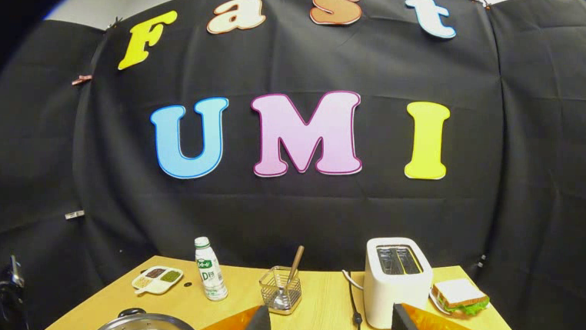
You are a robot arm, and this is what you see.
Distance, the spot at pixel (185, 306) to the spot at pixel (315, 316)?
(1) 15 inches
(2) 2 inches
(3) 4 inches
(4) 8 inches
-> (1) 15 inches
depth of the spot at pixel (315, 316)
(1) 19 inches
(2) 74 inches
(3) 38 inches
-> (1) 19 inches
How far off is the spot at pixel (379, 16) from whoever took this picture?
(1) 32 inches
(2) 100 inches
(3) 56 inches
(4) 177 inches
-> (1) 32 inches
